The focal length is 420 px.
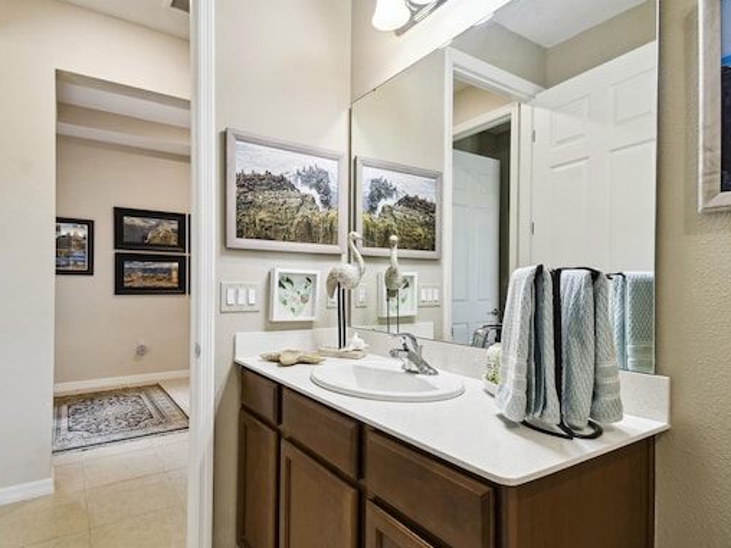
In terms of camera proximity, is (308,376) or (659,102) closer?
(659,102)

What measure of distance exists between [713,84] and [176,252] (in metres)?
4.71

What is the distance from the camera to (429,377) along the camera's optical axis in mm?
1428

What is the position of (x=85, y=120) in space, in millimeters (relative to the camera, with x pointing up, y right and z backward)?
(1397, -2546, -3584)

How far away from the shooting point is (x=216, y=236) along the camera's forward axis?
5.39ft

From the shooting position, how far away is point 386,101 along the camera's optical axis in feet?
6.21

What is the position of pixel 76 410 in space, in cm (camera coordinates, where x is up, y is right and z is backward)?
(-119, -252, -340)

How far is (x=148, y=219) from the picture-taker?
4.44m

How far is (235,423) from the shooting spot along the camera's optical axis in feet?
5.53

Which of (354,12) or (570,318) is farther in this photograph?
(354,12)

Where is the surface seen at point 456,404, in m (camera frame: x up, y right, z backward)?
(-0.35, 0.24, -1.14)

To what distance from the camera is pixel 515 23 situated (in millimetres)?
1416

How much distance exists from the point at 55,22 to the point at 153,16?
0.54 metres

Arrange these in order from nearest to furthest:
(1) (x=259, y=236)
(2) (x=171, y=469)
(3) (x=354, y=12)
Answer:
(1) (x=259, y=236)
(3) (x=354, y=12)
(2) (x=171, y=469)

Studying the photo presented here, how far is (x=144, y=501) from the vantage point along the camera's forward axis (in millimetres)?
2123

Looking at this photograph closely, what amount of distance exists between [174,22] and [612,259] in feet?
9.14

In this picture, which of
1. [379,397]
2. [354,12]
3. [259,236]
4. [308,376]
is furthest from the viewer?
[354,12]

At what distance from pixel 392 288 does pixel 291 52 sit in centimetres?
116

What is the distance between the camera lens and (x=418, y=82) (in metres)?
1.76

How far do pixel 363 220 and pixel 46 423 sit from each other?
6.90 feet

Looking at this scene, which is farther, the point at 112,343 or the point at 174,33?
the point at 112,343

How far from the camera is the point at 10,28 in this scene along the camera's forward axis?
2.13 m

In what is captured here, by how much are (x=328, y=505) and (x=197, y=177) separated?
1269 millimetres
